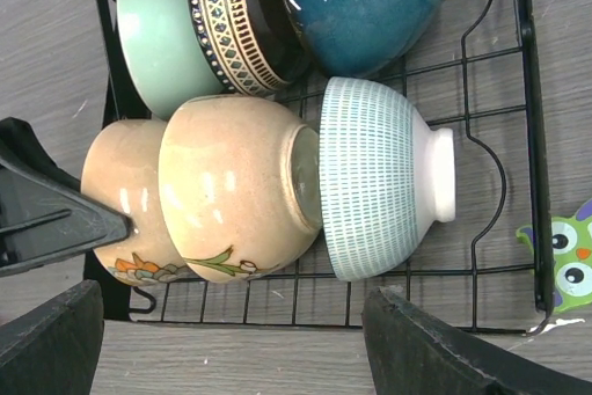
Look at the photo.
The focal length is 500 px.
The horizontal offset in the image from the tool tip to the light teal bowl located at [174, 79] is 4.1 cm left.
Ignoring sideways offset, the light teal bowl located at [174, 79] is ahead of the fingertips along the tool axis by 20.9 cm.
